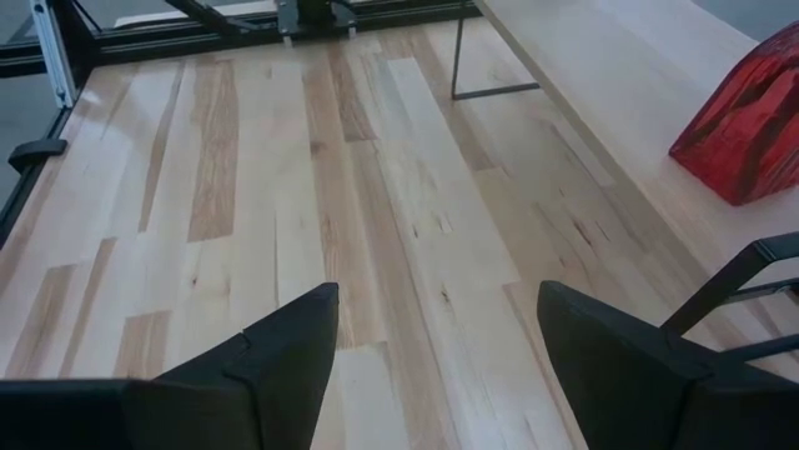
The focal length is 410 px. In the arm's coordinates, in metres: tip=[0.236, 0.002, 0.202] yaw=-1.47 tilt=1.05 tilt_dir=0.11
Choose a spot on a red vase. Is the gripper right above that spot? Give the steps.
Red vase: at (747, 119)
Where the gripper would land: below the image
Offset right in the image ≈ 0.171 m
Offset up in the image ≈ 0.123 m
Image right, in the arm's axes = (cos(yaw), sin(yaw)) = (cos(-1.47), sin(-1.47)) = (0.101, -0.995)
Image up, in the arm's axes = (-sin(yaw), cos(yaw)) = (0.995, 0.101)
Move = offset right × image right + offset up × image up = 0.171 × (0.101, -0.995) + 0.123 × (0.995, 0.101) = (0.140, -0.158) m
Target = tip + move = (0.236, 0.002) + (0.140, -0.158) = (0.376, -0.156) m
Length of the move = √(0.140² + (-0.158)²) = 0.211 m
Lined up (within 0.02 m)? 0.211 ≥ 0.02, so no
